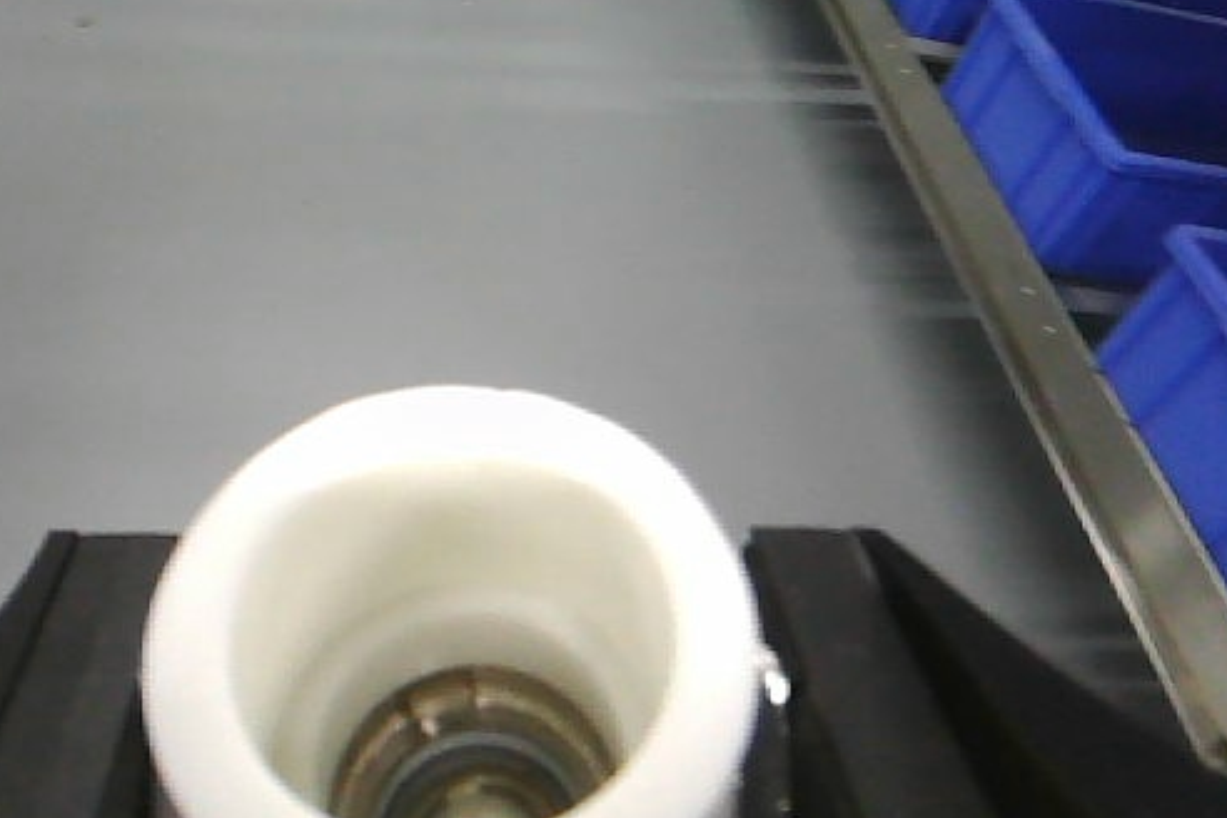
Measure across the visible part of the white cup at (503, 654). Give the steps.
True size ≈ 4.8 cm
Opposite edges: (143, 654), (761, 654)
Size in pixels = 761 - 143 = 618 px
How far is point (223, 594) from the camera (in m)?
0.101
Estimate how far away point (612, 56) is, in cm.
218.7
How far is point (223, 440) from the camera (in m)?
1.526
